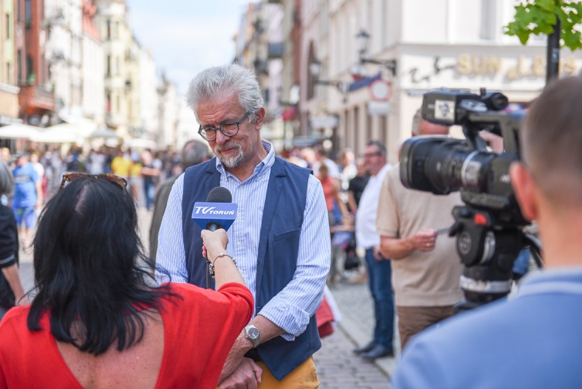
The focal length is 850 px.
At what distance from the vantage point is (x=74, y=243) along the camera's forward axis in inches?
91.8

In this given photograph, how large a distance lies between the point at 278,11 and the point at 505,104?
74317 mm

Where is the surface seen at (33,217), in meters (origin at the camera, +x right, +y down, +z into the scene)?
(-5.17, 0.45, 17.09)

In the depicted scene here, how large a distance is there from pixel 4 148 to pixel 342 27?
60.5ft

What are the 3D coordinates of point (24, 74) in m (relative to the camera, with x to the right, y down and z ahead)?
(-14.83, -6.66, 47.41)

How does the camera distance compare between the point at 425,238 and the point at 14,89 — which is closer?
the point at 425,238

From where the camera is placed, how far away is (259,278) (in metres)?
3.23

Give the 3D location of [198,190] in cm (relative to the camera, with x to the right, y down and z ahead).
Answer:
(-37, -2, 338)

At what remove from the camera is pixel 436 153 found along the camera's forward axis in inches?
85.9

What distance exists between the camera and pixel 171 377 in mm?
2396

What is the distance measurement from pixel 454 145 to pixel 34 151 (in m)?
22.0

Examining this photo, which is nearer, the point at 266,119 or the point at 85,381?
the point at 85,381

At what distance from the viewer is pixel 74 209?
2.35 m

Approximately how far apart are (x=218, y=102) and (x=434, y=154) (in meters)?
1.31

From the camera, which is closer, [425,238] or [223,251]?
[223,251]

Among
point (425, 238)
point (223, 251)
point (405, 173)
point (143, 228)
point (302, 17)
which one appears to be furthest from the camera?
point (302, 17)

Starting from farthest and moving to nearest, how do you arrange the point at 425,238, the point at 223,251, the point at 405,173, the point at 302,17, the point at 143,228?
the point at 302,17
the point at 143,228
the point at 425,238
the point at 223,251
the point at 405,173

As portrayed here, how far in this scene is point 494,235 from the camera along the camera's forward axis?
1.96m

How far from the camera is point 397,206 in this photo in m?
5.18

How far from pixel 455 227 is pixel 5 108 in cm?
4087

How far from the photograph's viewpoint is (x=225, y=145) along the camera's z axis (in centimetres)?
332

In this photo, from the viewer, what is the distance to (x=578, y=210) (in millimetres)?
1298

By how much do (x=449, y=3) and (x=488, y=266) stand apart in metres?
21.8
